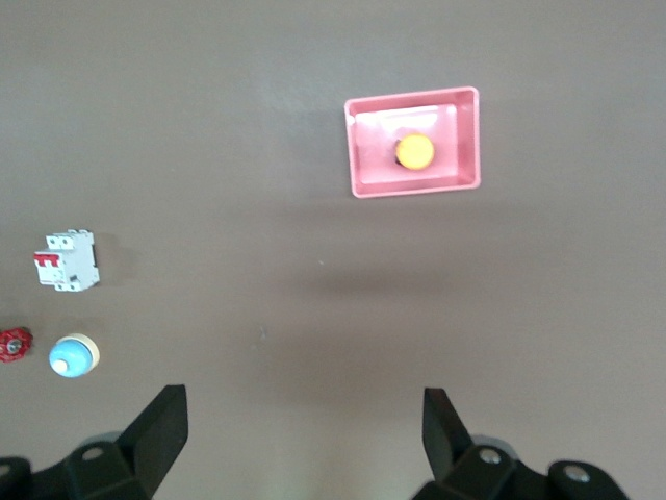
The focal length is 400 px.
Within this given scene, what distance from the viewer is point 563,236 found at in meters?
0.53

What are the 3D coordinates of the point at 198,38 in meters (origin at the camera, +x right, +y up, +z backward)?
(-0.173, 0.269, -0.504)

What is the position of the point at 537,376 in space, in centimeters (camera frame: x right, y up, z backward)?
(29.5, -18.3, -58.5)

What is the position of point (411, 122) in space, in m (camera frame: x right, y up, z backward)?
(0.096, 0.164, -0.509)

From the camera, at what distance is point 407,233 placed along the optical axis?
1.796 ft

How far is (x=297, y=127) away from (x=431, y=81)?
0.584 feet

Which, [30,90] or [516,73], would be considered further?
[30,90]

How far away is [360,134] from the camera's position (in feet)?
1.70

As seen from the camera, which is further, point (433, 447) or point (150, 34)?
point (150, 34)

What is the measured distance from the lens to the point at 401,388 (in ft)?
1.98

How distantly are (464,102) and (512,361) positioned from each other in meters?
0.37

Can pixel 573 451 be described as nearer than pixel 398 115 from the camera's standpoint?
No

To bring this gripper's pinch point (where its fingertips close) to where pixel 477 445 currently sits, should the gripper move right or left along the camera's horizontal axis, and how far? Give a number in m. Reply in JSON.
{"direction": "right", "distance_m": 0.050}

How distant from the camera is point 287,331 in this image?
1.950 ft

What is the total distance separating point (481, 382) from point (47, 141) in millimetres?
704

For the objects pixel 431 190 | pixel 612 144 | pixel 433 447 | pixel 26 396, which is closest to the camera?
pixel 433 447

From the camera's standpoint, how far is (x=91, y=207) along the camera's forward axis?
1.863 feet

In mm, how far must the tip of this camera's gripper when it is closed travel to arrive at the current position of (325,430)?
517

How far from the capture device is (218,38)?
50.2cm

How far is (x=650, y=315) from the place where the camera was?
1.810ft

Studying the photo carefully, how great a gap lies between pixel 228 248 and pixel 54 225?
25.8 centimetres

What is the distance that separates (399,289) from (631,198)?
1.055 ft

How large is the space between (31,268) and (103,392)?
222 millimetres

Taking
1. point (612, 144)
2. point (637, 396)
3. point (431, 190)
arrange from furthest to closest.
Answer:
1. point (637, 396)
2. point (612, 144)
3. point (431, 190)

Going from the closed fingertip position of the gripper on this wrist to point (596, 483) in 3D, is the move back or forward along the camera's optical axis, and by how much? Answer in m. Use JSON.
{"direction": "back", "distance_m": 0.071}

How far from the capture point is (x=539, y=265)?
0.55m

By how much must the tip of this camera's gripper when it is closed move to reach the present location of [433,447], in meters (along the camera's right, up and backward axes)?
(0.043, -0.005, 0.032)
